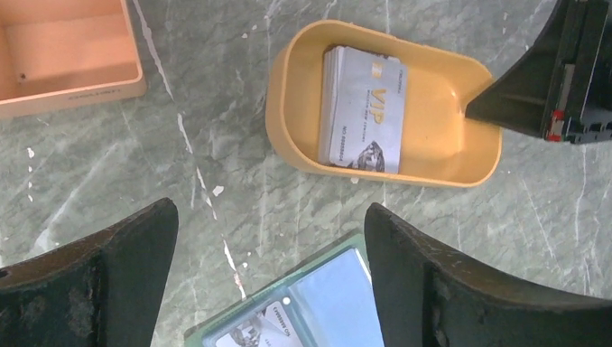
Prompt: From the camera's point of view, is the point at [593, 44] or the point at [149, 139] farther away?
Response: The point at [149, 139].

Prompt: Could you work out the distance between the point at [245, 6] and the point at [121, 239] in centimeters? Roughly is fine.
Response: About 25 cm apart.

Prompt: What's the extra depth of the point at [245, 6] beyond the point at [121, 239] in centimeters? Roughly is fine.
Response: 20 cm behind.

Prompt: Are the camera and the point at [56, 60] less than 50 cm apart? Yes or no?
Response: yes

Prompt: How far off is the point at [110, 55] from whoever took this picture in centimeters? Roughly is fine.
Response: The depth is 27 cm.

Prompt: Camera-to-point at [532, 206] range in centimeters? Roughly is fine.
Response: Looks like 39 cm.

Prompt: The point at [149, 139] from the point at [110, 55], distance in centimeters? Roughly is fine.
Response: Roughly 6 cm in a straight line.

